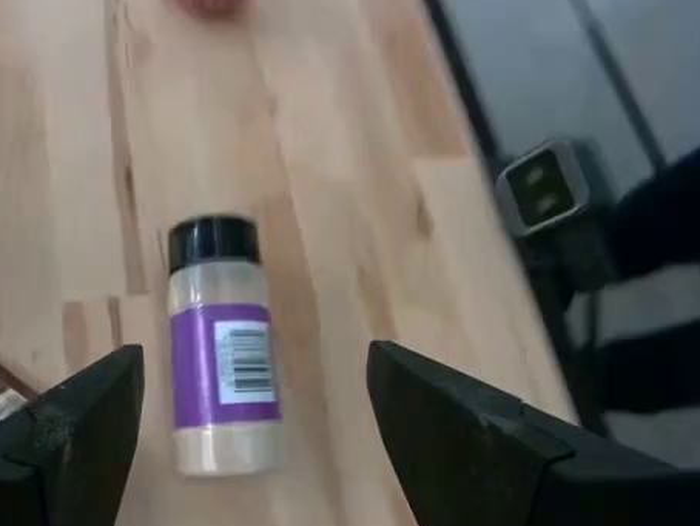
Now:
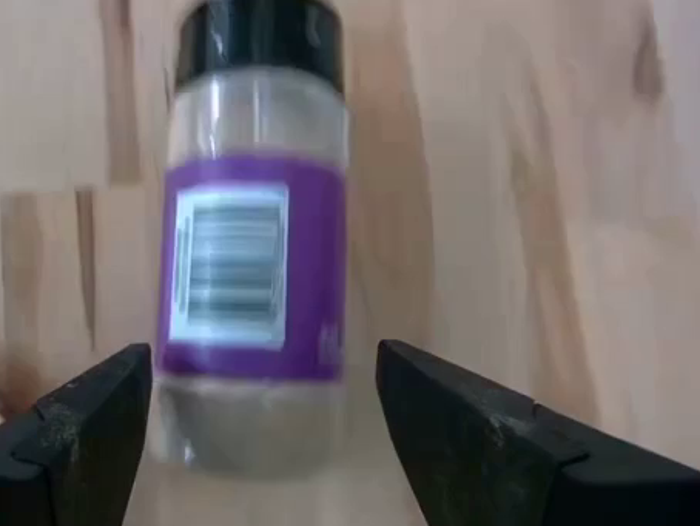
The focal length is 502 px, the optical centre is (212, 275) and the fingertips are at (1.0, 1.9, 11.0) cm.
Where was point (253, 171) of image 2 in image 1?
[222, 312]
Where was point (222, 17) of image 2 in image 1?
[196, 233]
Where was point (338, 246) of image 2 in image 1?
[268, 346]
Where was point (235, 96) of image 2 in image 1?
[208, 273]
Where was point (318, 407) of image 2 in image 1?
[273, 436]
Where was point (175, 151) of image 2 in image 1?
[177, 303]
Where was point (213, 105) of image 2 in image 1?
[197, 279]
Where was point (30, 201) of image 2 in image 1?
[79, 306]
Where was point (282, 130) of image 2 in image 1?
[234, 290]
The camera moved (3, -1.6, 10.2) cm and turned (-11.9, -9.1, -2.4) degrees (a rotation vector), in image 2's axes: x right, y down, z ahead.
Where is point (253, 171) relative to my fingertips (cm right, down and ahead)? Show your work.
Match in image 1: (222, 312)
Lens distortion: small
Without the rotation = (222, 312) rotated by (11.9, 9.1, 2.4) degrees = (304, 209)
Shift in x = 304 - 253 = 51 px
Pixels from centre = 304 - 212 = 92 px
Depth = (focal length * move right - pixels from centre * move ahead) / shift = (502 * 3 - 92 * 10.2) / 51 = (1506 - 938.4) / 51 = 567.6 / 51 = 11.1 cm
Right of the camera = (x - centre x) * depth / focal length = (253 - 212) * 11.1 / 502 = 0.9 cm
Down from the camera = (y - centre y) * depth / focal length = (171 - 275) * 11.1 / 502 = -2.3 cm
Offset = (right, down, depth) - fingertips = (0.9, -2.3, 11.1) - (1.0, 1.9, 11.0) = (-0.1, -4.2, 0.1) cm
Between the fingers? no
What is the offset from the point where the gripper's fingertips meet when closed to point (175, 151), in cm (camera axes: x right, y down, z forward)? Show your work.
Match in image 1: (177, 303)
Lens distortion: small
Without the rotation = (177, 303) rotated by (11.9, 9.1, 2.4) degrees = (258, 198)
Shift in x = 258 - 175 = 83 px
Pixels from centre = 258 - 212 = 46 px
Depth = (focal length * move right - pixels from centre * move ahead) / shift = (502 * 3 - 46 * 10.2) / 83 = (1506 - 469.2) / 83 = 1036.8 / 83 = 12.5 cm
Right of the camera = (x - centre x) * depth / focal length = (175 - 212) * 12.5 / 502 = -0.9 cm
Down from the camera = (y - centre y) * depth / focal length = (151 - 275) * 12.5 / 502 = -3.1 cm
Offset = (right, down, depth) - fingertips = (-0.9, -3.1, 12.5) - (1.0, 1.9, 11.0) = (-1.9, -5.0, 1.5) cm
Between the fingers? no
